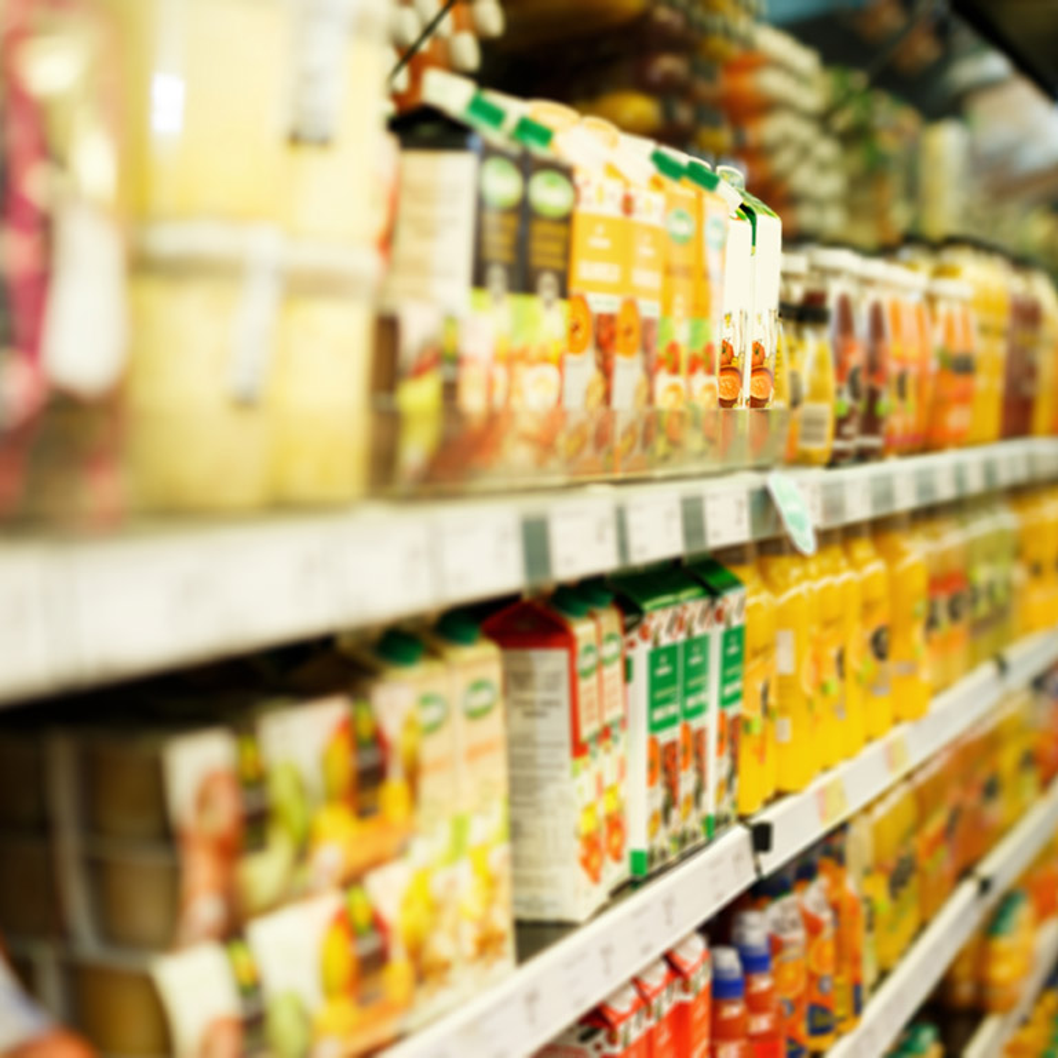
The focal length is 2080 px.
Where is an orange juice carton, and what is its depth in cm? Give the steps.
Position in the image: (480, 796)
Edges: (469, 615), (491, 978)
Apparent span = √((491 − 469)² + (978 − 615)²) = 364 px
Actual span ≈ 23.4 cm
Distance from the camera = focal length × actual span ÷ apparent span = 2080 × 23.4 ÷ 364 = 133.7 cm
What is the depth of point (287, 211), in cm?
115.7
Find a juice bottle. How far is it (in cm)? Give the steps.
Position in the image: (756, 682)
Edges: (748, 544), (759, 806)
Apparent span = √((759 − 748)² + (806 − 544)²) = 262 px
Actual span ≈ 22.6 cm
Distance from the camera = focal length × actual span ÷ apparent span = 2080 × 22.6 ÷ 262 = 179.4 cm
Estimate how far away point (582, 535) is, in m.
1.359
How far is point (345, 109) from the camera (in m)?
1.169
